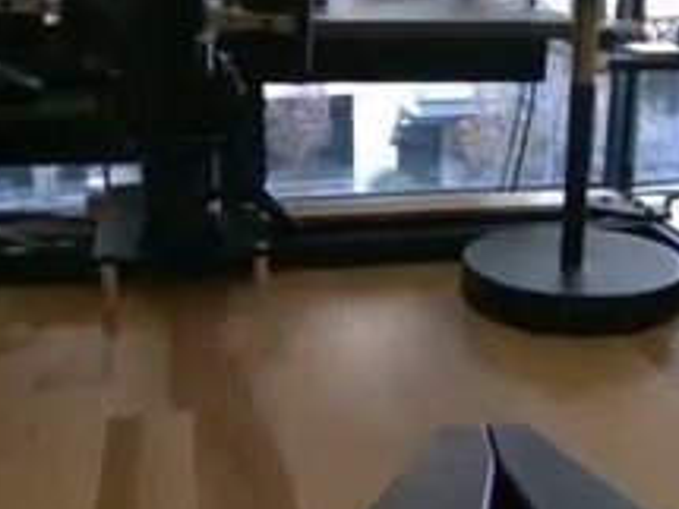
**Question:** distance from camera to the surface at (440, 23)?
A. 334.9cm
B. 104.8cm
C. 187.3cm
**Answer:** B.

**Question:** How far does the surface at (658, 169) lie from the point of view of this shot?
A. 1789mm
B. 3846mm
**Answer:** B.

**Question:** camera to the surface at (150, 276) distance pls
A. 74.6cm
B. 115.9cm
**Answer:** A.

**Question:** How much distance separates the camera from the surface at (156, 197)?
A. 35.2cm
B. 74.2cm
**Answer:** B.

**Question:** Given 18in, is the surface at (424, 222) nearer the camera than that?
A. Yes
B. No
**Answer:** B.

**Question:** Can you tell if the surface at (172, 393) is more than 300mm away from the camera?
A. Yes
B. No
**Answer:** A.

